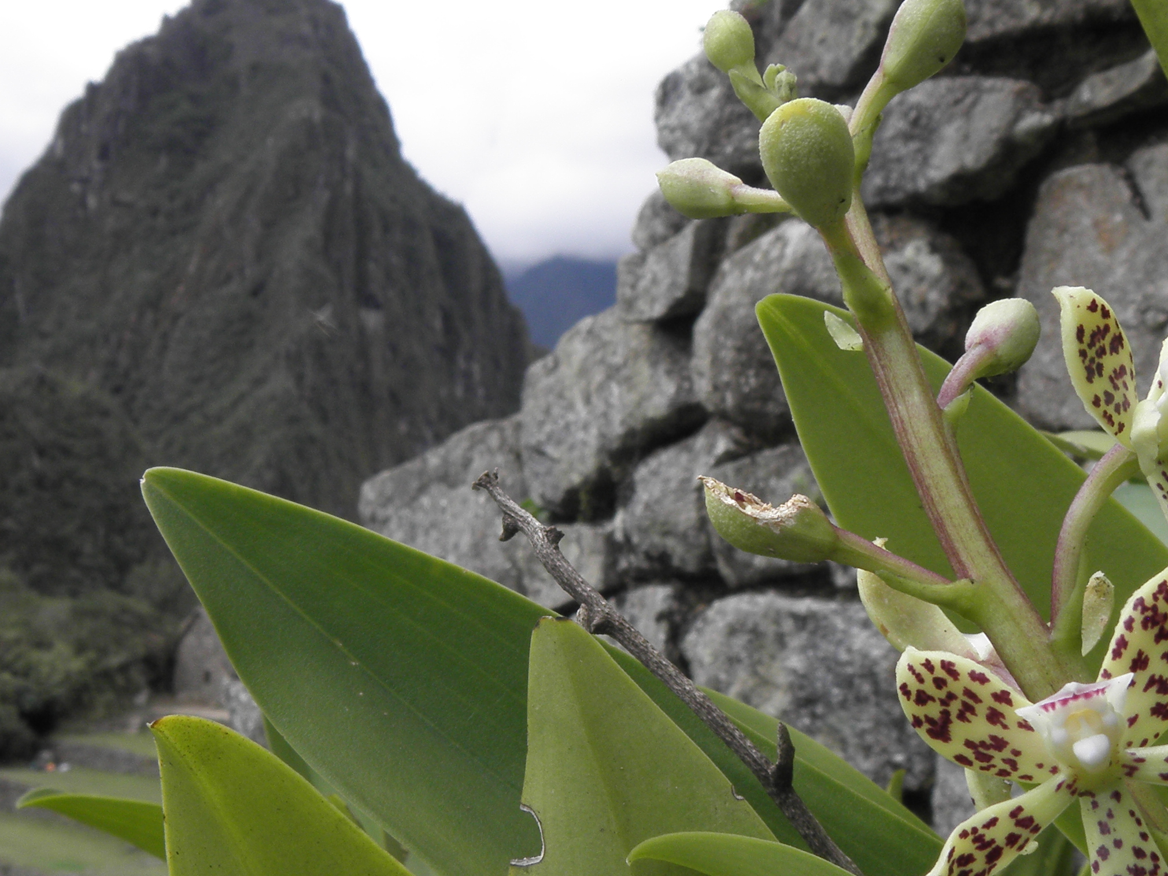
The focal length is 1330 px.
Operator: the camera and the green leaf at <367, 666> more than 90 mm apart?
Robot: yes
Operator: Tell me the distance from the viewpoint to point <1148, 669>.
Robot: 137 mm
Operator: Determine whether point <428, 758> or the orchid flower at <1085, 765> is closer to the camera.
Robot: the orchid flower at <1085, 765>
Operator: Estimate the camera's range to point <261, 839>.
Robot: 148 mm
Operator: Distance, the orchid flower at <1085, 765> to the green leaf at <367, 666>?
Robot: 80 mm
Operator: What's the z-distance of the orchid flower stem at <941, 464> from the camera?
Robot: 146 mm
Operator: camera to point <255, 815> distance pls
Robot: 147 mm
